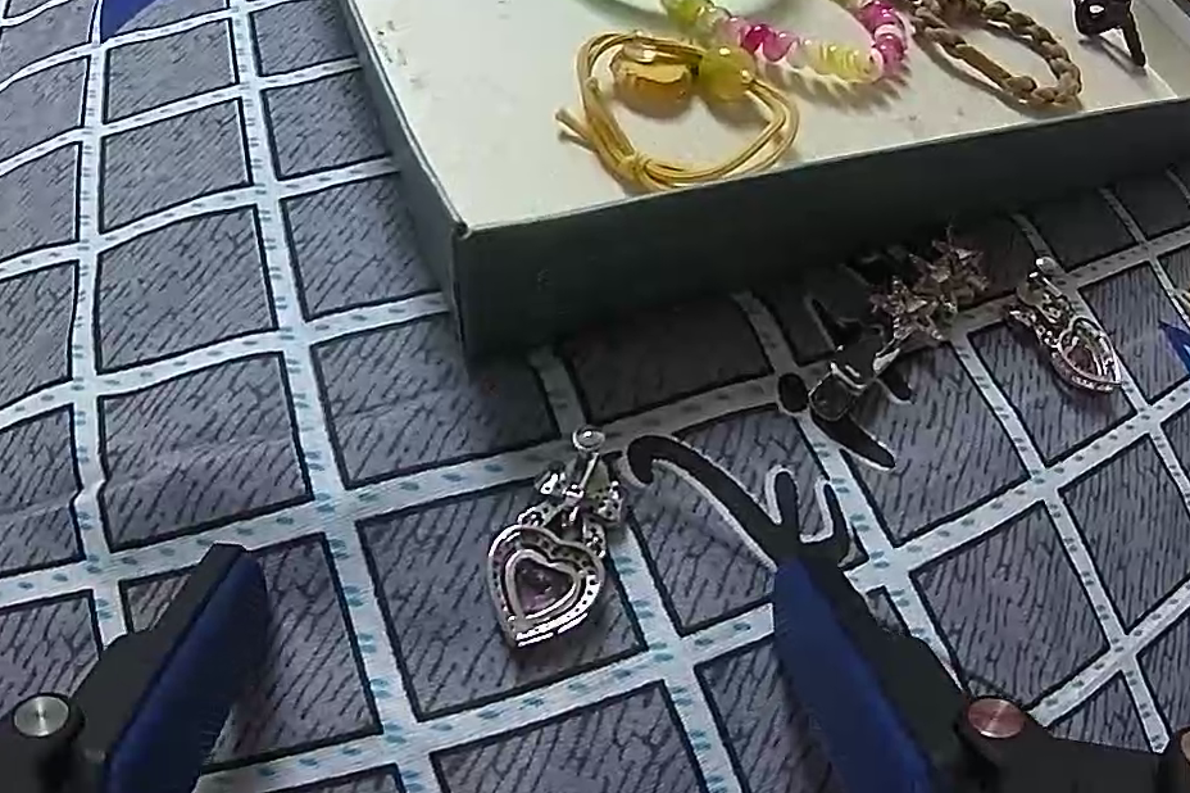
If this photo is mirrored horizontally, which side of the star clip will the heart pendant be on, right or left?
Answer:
Right
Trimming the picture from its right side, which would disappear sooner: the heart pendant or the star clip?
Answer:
The star clip
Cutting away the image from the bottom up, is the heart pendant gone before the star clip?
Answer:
Yes
